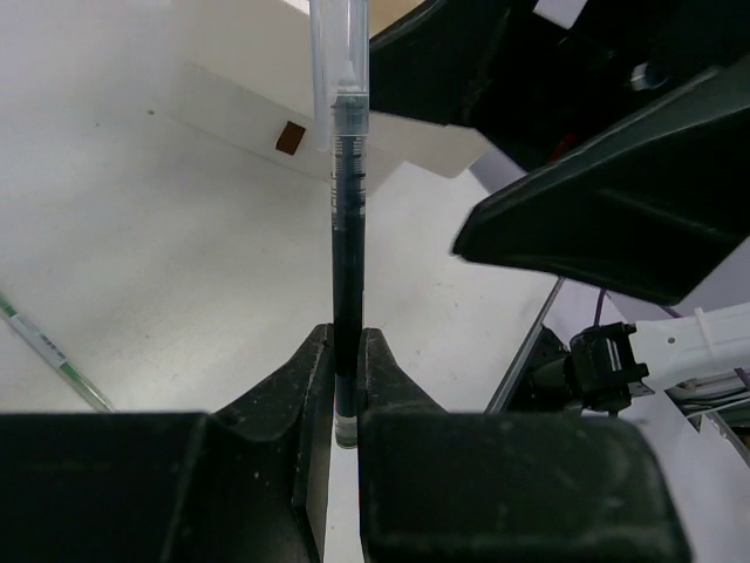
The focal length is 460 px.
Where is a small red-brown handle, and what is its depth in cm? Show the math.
Position in the image: (291, 137)
Endpoints: (283, 152), (297, 124)
Span in the image = √((297 - 283)² + (152 - 124)²) = 31 px
Real span ≈ 3.5 cm
Depth = focal length · real span / span in the image = 460 · 3.5 / 31 = 51.9 cm
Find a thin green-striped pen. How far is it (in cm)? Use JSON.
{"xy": [53, 353], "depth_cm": 33.3}
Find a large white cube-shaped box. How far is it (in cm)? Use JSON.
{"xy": [264, 88], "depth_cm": 33.7}
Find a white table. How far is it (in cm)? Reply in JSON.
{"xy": [142, 259], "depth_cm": 39.7}
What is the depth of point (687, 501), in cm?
66.5
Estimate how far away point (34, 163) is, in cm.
38.2
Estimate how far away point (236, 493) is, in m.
0.05
